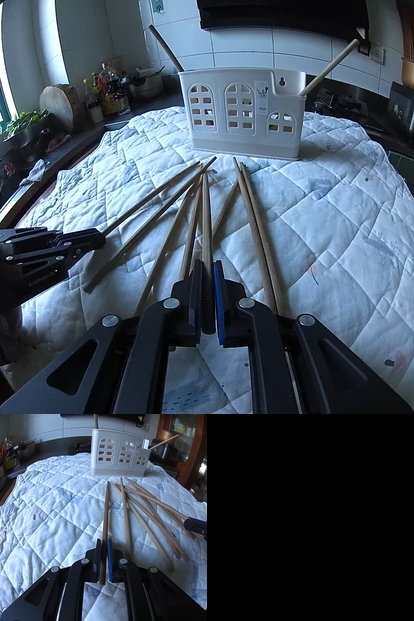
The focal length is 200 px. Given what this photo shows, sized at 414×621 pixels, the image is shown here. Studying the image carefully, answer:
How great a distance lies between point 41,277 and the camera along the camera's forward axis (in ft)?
0.309

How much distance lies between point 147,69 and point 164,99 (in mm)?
227

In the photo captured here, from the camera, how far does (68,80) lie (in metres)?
0.662

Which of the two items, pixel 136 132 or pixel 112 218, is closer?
pixel 112 218

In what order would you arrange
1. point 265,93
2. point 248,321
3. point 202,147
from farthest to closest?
1. point 202,147
2. point 265,93
3. point 248,321

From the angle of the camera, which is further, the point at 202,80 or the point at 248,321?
the point at 202,80

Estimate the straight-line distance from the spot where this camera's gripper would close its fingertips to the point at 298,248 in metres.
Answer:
0.101

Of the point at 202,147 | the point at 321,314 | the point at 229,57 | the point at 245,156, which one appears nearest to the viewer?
the point at 321,314

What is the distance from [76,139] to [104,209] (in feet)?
2.103

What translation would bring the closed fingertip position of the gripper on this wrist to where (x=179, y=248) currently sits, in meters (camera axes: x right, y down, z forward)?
(-0.026, -0.002, 0.060)

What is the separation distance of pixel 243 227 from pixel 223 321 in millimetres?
139

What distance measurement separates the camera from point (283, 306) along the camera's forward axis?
132 mm

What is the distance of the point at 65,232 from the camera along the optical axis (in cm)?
22.4

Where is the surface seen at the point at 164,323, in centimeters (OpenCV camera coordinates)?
(-1.5, 4.3, 6.2)

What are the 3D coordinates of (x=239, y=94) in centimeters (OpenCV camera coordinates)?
(4.7, -16.0, 24.4)

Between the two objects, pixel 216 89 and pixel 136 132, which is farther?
pixel 136 132

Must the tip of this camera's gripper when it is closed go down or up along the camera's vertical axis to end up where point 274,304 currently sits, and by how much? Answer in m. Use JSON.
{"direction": "down", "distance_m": 0.032}

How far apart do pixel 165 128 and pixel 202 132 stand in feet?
0.592

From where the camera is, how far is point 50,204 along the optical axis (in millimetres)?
285

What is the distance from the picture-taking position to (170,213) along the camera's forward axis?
0.224m

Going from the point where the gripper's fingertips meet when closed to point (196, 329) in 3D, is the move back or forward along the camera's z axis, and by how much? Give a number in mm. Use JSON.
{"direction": "back", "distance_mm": 64}

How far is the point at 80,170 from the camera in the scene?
0.357 m

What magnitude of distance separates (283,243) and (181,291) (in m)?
0.128

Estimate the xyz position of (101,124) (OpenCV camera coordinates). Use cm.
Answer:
(-48.0, -38.6, 74.8)

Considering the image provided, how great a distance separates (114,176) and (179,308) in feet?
0.975

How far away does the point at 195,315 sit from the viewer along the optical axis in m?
0.070

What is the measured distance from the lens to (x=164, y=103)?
0.803 meters
